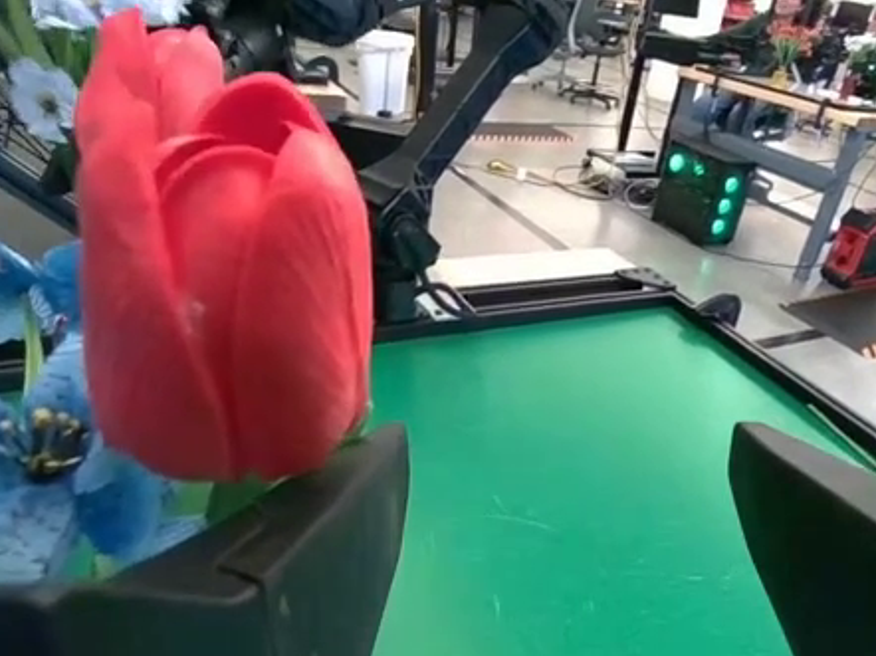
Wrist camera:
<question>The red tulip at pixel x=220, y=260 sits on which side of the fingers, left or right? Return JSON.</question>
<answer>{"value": "left"}</answer>
